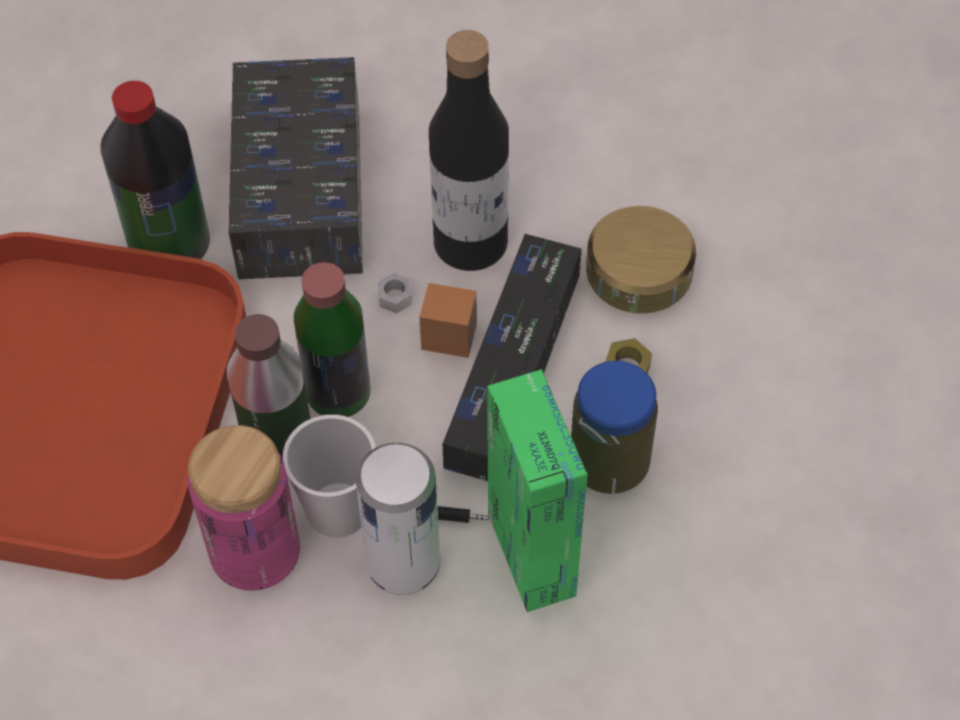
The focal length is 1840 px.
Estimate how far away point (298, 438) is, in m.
1.294
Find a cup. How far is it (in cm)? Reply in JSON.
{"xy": [328, 469], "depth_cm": 134.0}
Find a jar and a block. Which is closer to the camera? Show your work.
Jar: pixel (244, 507), depth ~ 120.8 cm
Block: pixel (448, 320), depth ~ 138.2 cm
Depths: 120.8 < 138.2
Answer: jar
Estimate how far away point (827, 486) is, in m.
1.356
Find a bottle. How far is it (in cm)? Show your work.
Pixel: (331, 343)
Edges: (297, 344), (364, 336)
Apparent span = sqrt((364 - 297)**2 + (344 - 336)**2) = 67 px
True span ~ 4.9 cm
Depth = focal length * true span / apparent span = 1840 * 4.9 / 67 = 134.6 cm
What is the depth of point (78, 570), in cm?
131.6
